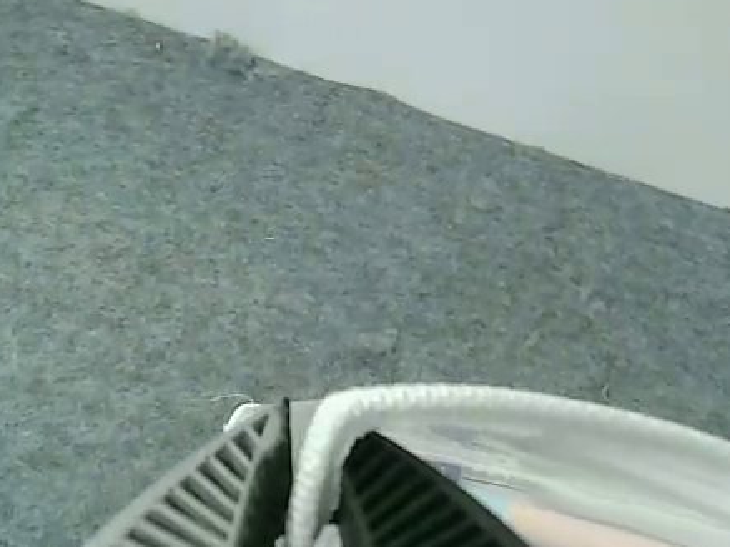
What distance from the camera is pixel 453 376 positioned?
31.8 cm

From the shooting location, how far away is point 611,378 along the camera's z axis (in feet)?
1.077

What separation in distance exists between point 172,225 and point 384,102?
0.147 metres

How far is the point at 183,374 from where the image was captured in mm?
302

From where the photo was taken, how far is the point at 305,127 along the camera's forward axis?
407 mm

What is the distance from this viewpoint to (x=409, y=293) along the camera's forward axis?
1.128 feet

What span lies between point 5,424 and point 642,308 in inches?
11.02

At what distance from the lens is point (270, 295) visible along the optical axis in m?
0.333

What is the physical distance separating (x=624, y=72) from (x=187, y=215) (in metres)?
0.229

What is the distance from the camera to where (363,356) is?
12.56 inches

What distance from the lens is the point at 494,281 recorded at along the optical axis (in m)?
0.354

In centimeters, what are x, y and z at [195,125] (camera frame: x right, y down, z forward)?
(-8.8, -7.6, 39.7)

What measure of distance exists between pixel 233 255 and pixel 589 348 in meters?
0.168

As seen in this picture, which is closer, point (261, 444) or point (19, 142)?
point (261, 444)

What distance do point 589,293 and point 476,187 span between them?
82mm

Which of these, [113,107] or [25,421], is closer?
[25,421]

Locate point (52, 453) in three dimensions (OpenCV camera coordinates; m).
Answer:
(-0.115, 0.066, 0.274)

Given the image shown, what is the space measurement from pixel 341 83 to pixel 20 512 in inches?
11.03

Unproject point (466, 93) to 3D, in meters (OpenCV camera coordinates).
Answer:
(0.056, -0.098, 0.417)

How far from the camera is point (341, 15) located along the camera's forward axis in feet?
1.363

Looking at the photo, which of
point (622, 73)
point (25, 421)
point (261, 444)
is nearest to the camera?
point (261, 444)

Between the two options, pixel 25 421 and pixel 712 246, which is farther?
pixel 712 246

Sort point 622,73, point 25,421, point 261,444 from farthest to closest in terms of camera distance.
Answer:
point 622,73
point 25,421
point 261,444
